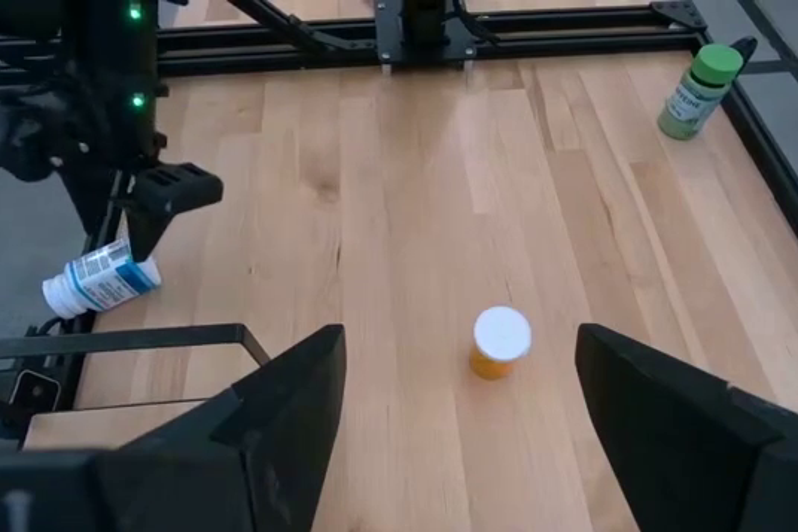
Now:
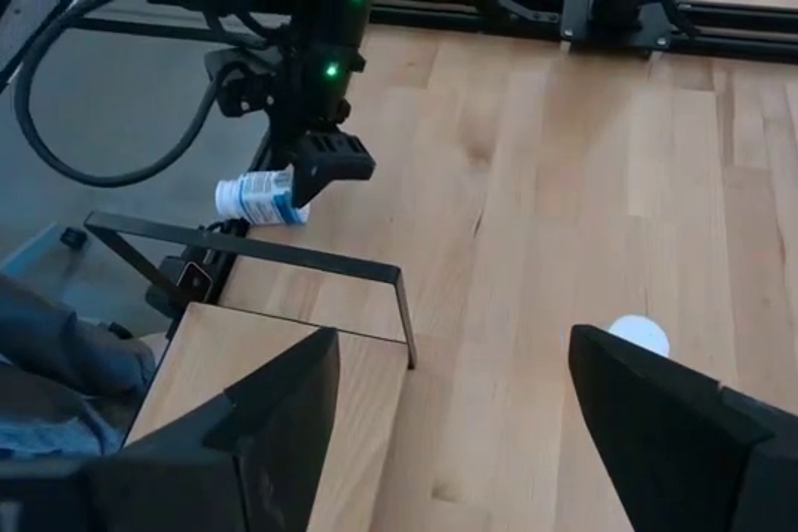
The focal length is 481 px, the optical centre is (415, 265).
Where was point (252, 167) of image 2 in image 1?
[85, 251]
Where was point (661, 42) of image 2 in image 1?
[469, 52]
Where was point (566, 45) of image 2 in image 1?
[387, 68]
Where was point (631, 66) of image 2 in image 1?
[450, 77]
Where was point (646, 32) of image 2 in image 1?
[455, 44]
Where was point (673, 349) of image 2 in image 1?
[537, 330]
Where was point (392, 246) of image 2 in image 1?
[256, 297]
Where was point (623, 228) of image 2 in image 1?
[473, 227]
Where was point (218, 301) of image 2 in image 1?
[72, 406]
